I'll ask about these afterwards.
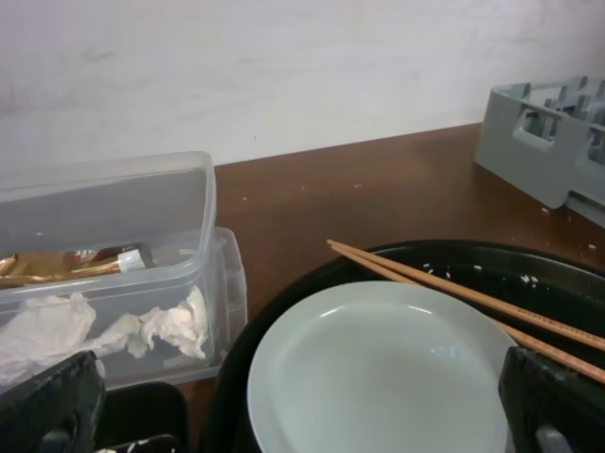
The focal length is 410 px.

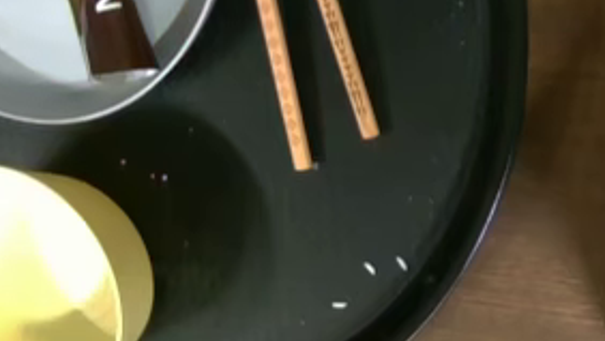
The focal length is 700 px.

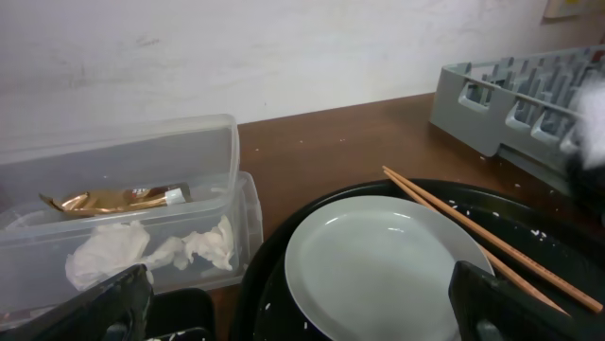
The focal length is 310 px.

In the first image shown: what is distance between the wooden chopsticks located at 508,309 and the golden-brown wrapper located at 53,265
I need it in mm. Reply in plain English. approx 401 mm
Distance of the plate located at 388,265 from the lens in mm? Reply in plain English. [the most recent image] 305 mm.
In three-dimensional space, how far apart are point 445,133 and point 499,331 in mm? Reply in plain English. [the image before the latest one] About 94 mm, straight-line.
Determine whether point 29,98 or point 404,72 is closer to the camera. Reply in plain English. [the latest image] It looks like point 29,98 is nearer.
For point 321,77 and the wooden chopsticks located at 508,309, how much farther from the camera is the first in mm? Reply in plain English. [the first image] 274 mm farther.
